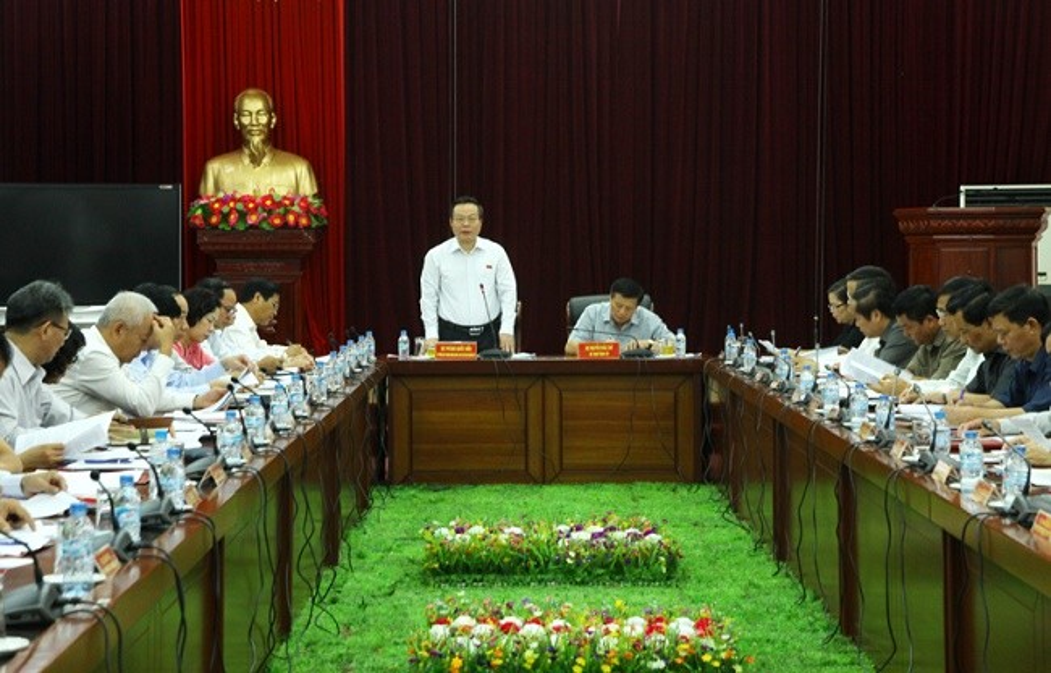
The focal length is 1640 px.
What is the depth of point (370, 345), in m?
7.85
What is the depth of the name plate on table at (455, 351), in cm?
783.6
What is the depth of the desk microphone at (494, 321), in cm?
783.2
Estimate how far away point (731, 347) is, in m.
7.62
